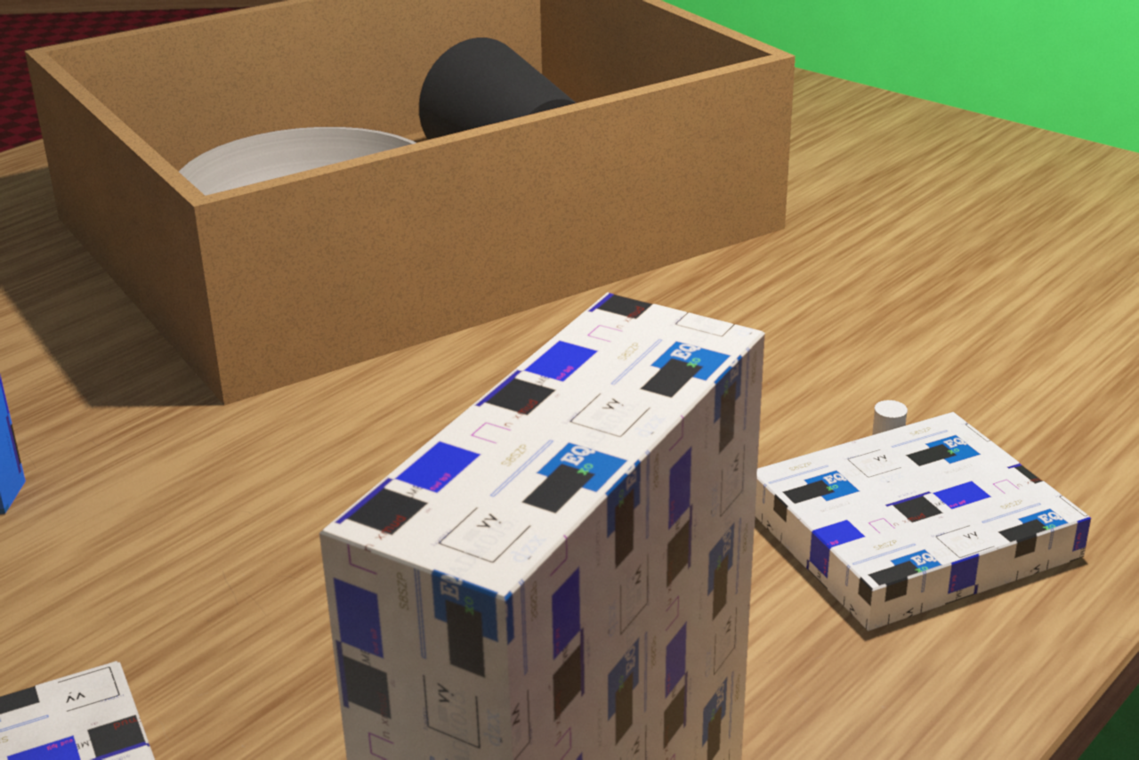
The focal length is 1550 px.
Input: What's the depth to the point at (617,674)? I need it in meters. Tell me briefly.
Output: From the viewpoint of this photo, the point at (617,674) is 0.476 m away.
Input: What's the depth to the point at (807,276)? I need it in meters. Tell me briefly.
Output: From the viewpoint of this photo, the point at (807,276) is 0.981 m away.
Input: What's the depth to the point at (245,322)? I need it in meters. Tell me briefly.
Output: From the viewpoint of this photo, the point at (245,322) is 0.843 m away.
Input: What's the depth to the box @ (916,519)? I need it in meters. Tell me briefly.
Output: From the viewpoint of this photo, the box @ (916,519) is 0.716 m away.
